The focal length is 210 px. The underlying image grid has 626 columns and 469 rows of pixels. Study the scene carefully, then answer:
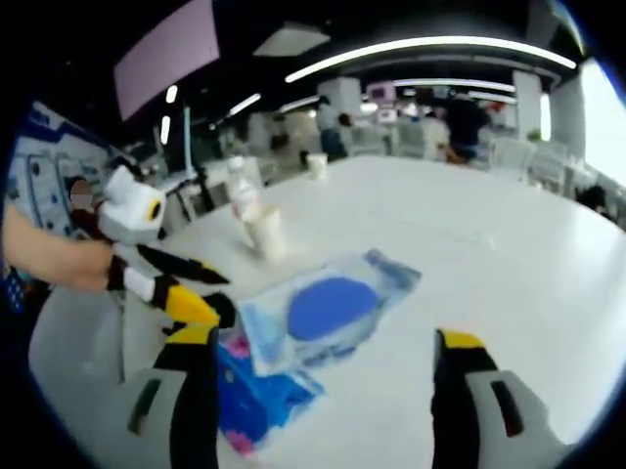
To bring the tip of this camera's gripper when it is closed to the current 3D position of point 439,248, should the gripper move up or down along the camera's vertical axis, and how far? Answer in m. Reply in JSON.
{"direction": "up", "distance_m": 0.039}

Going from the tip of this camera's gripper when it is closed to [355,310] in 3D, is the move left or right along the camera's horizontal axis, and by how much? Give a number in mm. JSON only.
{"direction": "right", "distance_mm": 26}

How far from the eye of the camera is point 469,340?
2.91 inches

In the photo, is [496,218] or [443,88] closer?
[496,218]

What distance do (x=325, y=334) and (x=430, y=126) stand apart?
250.7 centimetres

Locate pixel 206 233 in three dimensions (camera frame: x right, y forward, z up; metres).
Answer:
(-0.322, 0.515, 0.016)

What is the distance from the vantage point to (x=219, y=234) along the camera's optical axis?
19.11 inches

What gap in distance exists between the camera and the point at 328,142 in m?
3.336

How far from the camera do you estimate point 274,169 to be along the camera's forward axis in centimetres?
258.4

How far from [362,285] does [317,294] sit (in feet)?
0.190

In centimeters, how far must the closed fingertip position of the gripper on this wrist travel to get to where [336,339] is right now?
8.9

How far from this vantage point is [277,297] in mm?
258

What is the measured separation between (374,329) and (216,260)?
0.331 metres

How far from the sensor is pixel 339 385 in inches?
6.36

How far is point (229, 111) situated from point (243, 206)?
482.3cm

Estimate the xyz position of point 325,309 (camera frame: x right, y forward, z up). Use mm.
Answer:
(3, 235, -83)

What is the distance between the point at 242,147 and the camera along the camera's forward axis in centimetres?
419.8

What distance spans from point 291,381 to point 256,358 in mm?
41

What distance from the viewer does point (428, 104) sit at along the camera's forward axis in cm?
228.2

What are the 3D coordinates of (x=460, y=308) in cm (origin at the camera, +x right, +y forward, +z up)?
(16.8, 20.4, -8.5)

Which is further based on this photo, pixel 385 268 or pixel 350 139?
pixel 350 139

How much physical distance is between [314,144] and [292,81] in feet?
5.329

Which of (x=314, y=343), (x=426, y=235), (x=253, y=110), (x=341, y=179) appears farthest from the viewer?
(x=253, y=110)

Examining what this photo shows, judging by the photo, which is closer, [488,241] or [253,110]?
[488,241]

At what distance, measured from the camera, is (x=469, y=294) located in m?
0.217

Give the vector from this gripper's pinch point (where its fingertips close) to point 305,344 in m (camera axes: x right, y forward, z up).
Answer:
(-0.030, 0.073, -0.057)

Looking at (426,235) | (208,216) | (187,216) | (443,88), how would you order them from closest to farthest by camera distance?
(426,235) < (208,216) < (187,216) < (443,88)
